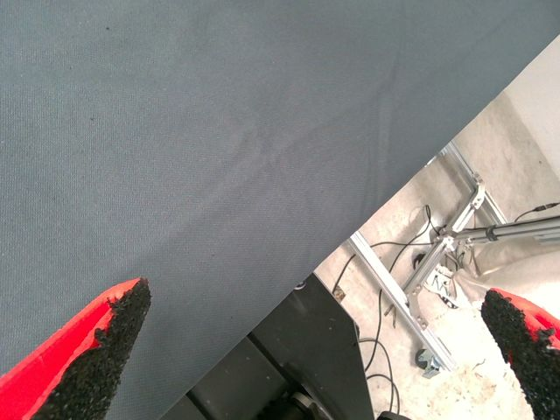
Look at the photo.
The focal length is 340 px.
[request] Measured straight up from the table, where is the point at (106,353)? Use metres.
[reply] Its height is 0.083m.
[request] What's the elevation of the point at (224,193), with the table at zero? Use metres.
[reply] Its height is 0.000m.
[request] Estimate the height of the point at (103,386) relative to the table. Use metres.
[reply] It's 0.082m up.
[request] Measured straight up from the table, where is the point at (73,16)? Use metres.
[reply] It's 0.000m up.
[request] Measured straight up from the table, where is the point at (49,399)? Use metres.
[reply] Its height is 0.095m.
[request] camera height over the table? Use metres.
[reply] It's 0.170m up.
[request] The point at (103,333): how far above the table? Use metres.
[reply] Its height is 0.084m.
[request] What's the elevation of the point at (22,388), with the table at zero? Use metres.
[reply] Its height is 0.094m.
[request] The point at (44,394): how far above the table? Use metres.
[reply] Its height is 0.095m.
